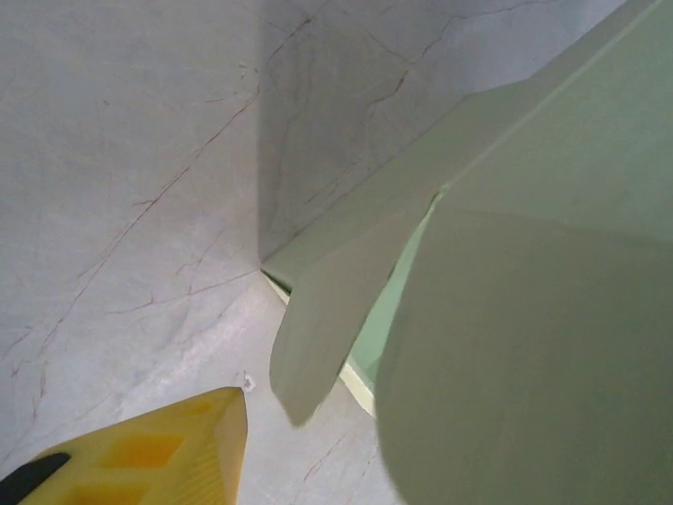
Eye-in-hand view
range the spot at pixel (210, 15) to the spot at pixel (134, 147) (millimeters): 56
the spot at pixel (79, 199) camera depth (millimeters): 142
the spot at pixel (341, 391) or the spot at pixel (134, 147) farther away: spot at pixel (341, 391)
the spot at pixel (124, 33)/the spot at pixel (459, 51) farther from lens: spot at pixel (459, 51)
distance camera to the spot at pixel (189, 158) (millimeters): 157
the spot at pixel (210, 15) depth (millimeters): 150
